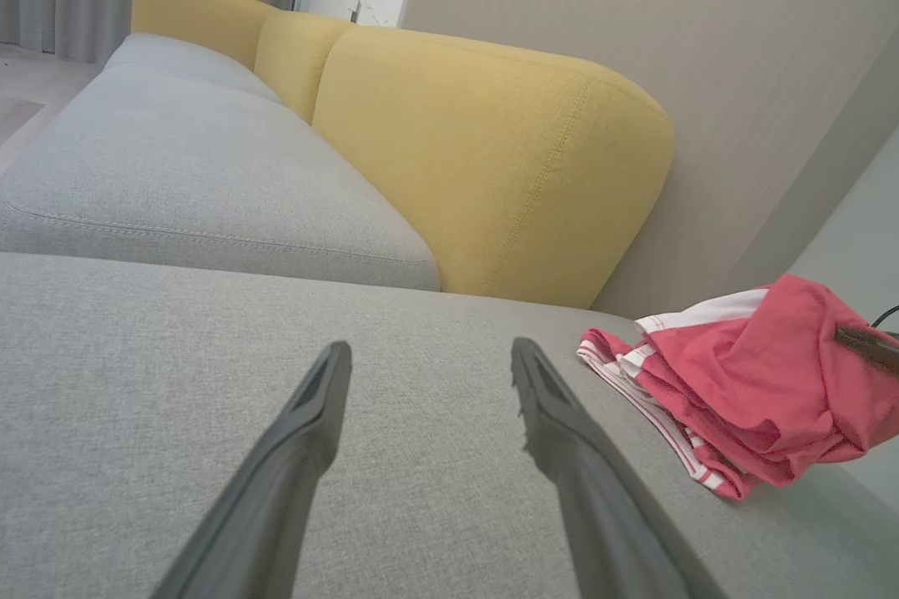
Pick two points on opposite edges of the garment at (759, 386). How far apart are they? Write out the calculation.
Actual size ~ 15.9 cm
Opposite edges: (733, 294), (787, 485)
Size in the image = sqrt((787 - 733)**2 + (485 - 294)**2) = 198 px
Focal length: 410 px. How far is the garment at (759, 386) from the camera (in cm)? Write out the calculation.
Depth = focal length * actual size / size in the image = 410 * 15.9 / 198 = 32.9 cm
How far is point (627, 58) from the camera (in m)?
0.795
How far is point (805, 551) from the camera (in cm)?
27.4
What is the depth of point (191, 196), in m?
0.474
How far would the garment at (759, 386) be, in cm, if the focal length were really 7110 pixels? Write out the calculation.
Depth = focal length * actual size / size in the image = 7110 * 15.9 / 198 = 571.0 cm
